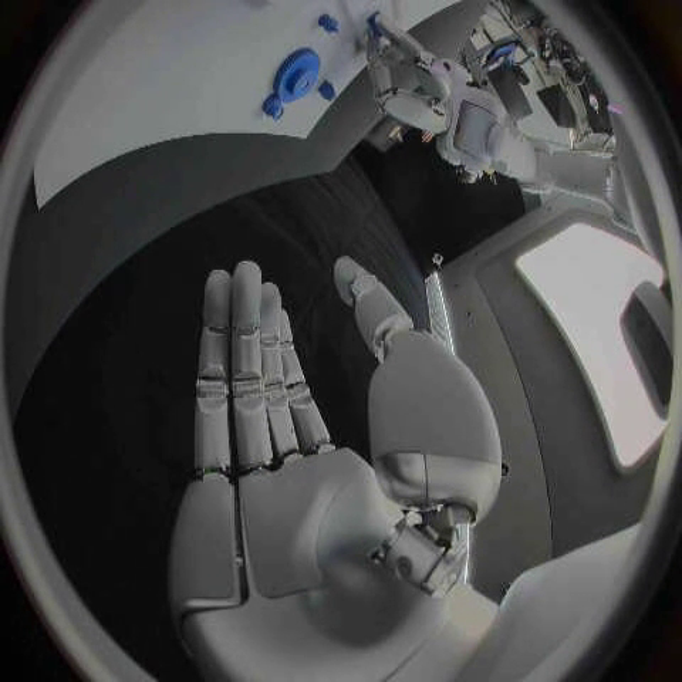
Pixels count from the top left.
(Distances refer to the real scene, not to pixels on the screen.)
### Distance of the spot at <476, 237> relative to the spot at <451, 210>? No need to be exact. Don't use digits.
forty-nine centimetres

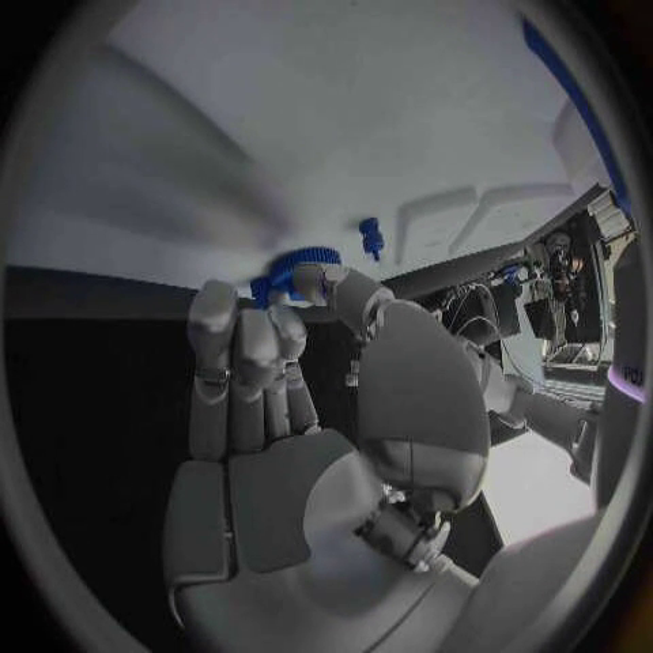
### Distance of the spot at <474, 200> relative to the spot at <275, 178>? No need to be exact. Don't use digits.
twelve centimetres

